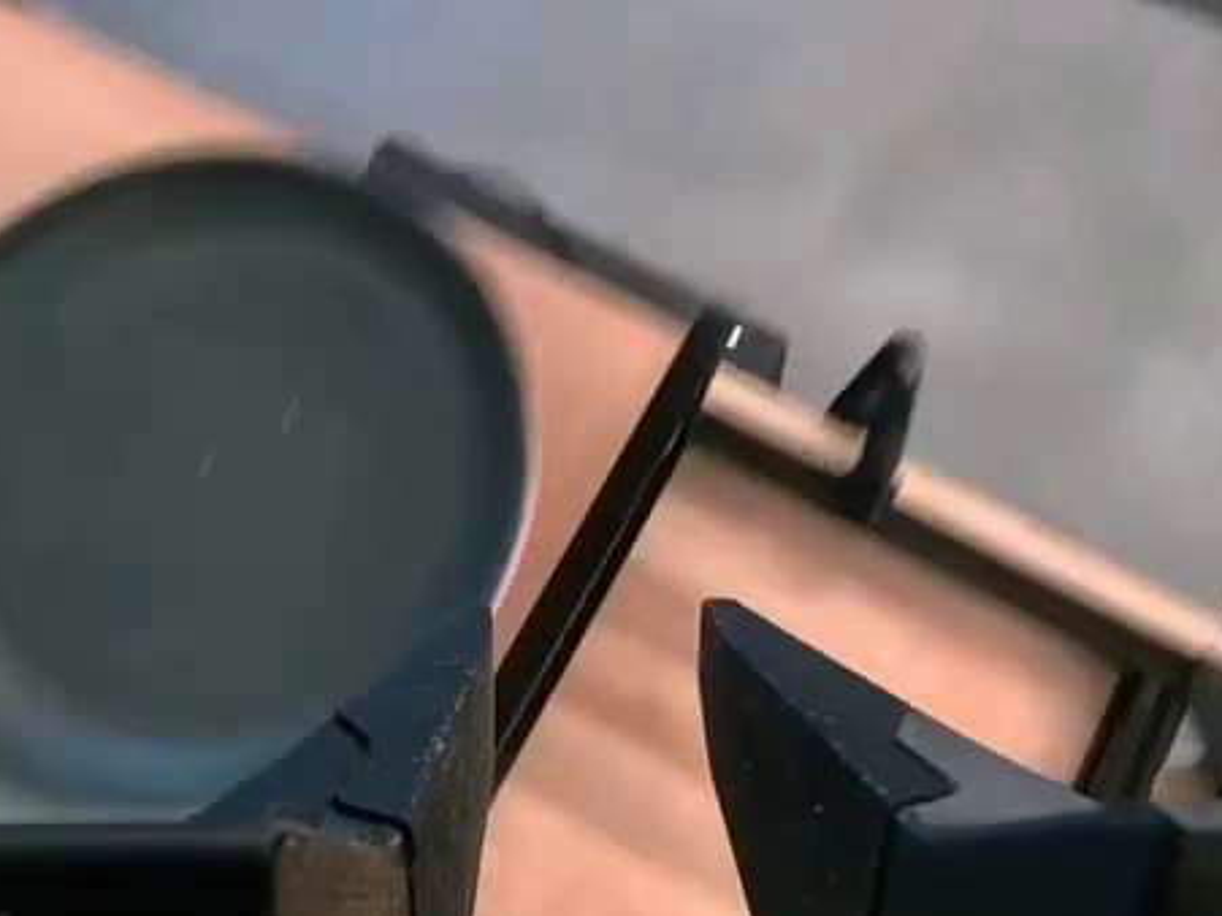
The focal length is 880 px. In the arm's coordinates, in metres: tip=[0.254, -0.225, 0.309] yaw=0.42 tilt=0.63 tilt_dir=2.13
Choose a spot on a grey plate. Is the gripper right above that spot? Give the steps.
Grey plate: at (188, 472)
Spot straight below the gripper: (606, 704)
Gap right in the picture ~ -0.123 m
Gap up in the picture ~ 0.061 m
Picture right, in the arm's axes = (cos(yaw), sin(yaw)) = (cos(0.42), sin(0.42)) = (0.913, 0.408)
Picture up, in the arm's axes = (-sin(yaw), cos(yaw)) = (-0.408, 0.913)
Move = gap right * picture right + gap up * picture up = -0.123 * (0.913, 0.408) + 0.061 * (-0.408, 0.913) = (-0.137, 0.006) m
New position = tip + move = (0.254, -0.225) + (-0.137, 0.006) = (0.117, -0.219) m
Distance to move = sqrt((-0.137)**2 + 0.006**2) = 0.137 m
Lined up (within 0.02 m)? 0.137 >= 0.02, so no
